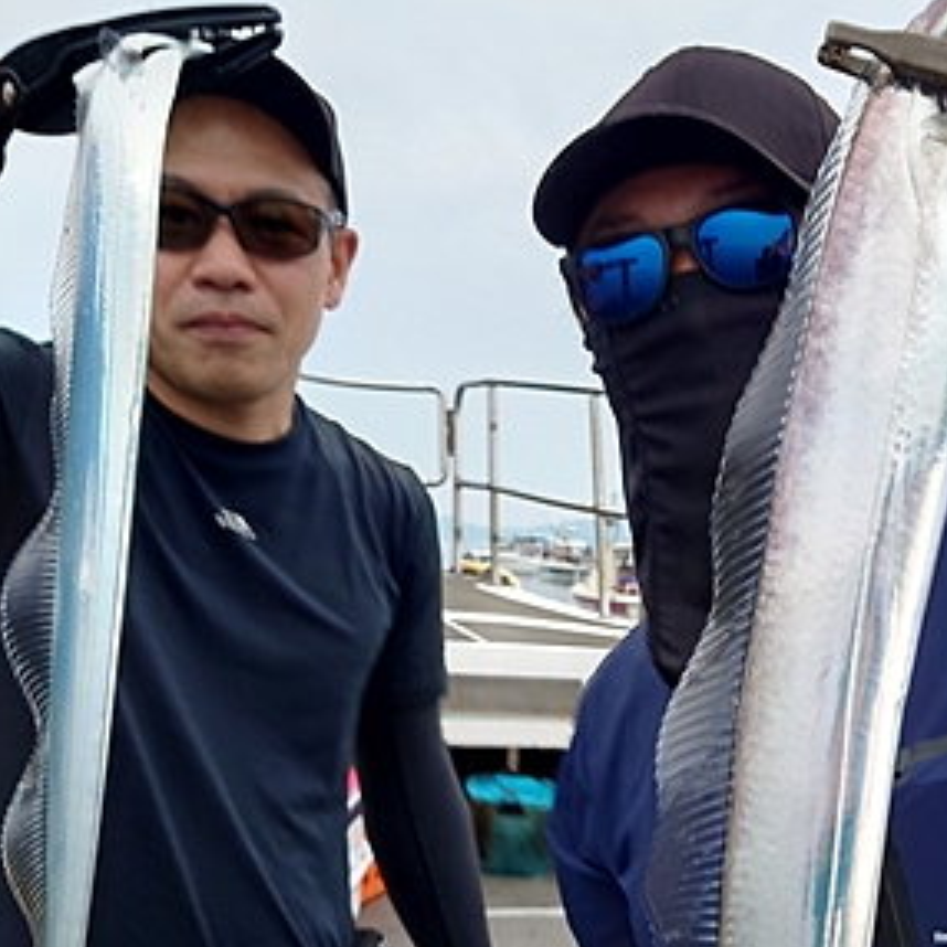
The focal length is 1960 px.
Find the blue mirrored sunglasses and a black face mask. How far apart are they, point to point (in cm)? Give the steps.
Blue mirrored sunglasses: pixel (706, 240), depth ≈ 111.2 cm
Black face mask: pixel (677, 442), depth ≈ 115.2 cm
Gap in the image plane ≈ 11.1 cm
Depth gap = 115.2 − 111.2 = 4.0 cm
Straight-line distance = √(gap in the image plane² + depth gap²) = √(11.1² + 4.0²) = 11.8 cm
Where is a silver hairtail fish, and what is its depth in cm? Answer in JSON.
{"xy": [81, 544], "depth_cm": 101.4}
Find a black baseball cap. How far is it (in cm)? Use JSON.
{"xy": [690, 134], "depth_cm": 111.1}
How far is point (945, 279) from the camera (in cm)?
79.7
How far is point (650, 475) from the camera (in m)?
1.16
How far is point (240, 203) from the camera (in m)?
1.49
